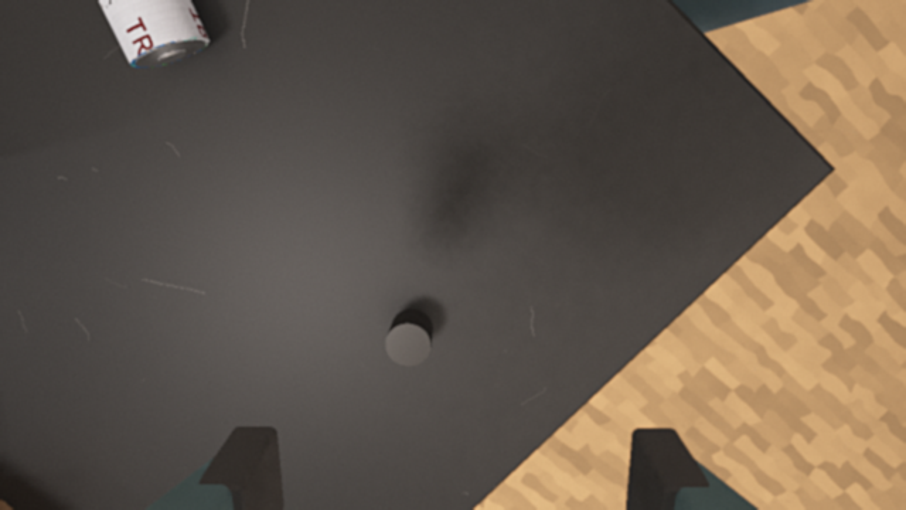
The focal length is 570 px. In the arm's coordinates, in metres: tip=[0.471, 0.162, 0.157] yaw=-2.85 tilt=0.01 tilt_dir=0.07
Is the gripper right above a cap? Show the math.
Cap: at (409, 337)
Going straight down, the gripper lands at: (460, 303)
Offset right in the image ≈ -0.019 m
Offset up in the image ≈ -0.008 m
Image right, in the arm's axes = (cos(yaw), sin(yaw)) = (cos(-2.85), sin(-2.85)) = (-0.958, -0.287)
Image up, in the arm's axes = (-sin(yaw), cos(yaw)) = (0.287, -0.958)
Move = offset right * image right + offset up * image up = -0.019 * (-0.958, -0.287) + (-0.008) * (0.287, -0.958) = (0.016, 0.013) m
Target = tip + move = (0.471, 0.162) + (0.016, 0.013) = (0.487, 0.175) m
Distance to move = sqrt(0.016^2 + 0.013^2) = 0.021 m
Lined up (within 0.02 m)? 0.021 >= 0.02, so no
